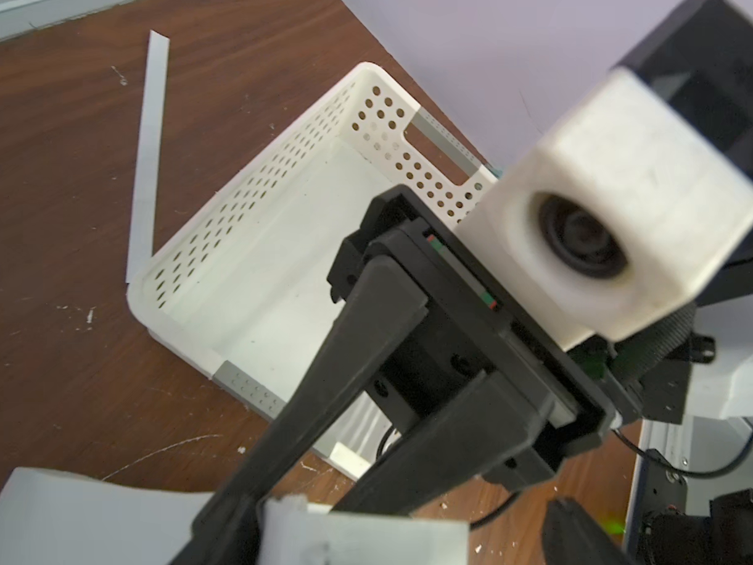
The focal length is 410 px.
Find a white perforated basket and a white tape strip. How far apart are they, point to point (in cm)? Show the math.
White perforated basket: at (227, 294), depth ≈ 32.8 cm
White tape strip: at (158, 44), depth ≈ 38.1 cm
Offset in the image plane ≈ 22.8 cm
Depth offset = 38.1 - 32.8 = 5.3 cm
Straight-line distance = √(offset in the image plane² + depth offset²) = √(22.8² + 5.3²) = 23.4 cm
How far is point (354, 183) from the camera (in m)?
0.43
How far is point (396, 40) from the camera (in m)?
0.60
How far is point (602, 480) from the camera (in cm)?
45.5
